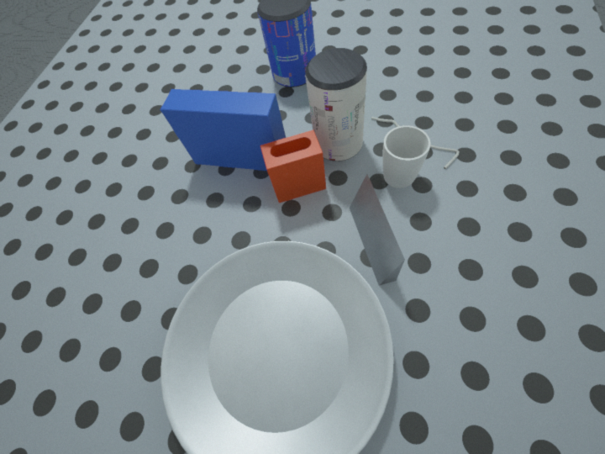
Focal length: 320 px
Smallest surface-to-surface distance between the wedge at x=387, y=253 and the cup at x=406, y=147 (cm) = 3.6
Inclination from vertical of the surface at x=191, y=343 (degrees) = 67
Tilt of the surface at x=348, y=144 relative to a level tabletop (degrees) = 90
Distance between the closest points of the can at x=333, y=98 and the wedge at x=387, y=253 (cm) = 7.0
